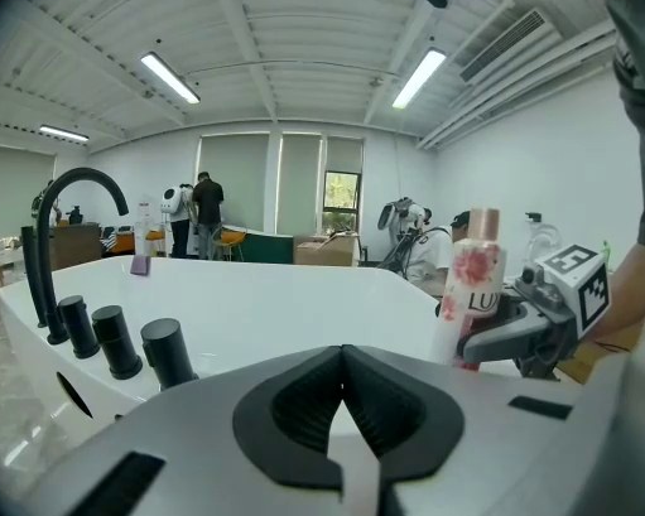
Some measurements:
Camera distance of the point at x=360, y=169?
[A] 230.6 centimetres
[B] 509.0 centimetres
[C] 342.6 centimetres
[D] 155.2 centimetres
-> C
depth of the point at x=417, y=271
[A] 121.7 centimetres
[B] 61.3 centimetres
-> A
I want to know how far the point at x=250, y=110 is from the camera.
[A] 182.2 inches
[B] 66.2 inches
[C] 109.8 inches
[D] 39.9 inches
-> C
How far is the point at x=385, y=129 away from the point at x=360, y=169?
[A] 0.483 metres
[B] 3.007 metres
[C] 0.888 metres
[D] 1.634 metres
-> C
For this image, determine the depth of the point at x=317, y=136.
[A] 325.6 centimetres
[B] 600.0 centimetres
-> A
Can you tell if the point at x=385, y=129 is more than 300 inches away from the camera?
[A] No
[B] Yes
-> A
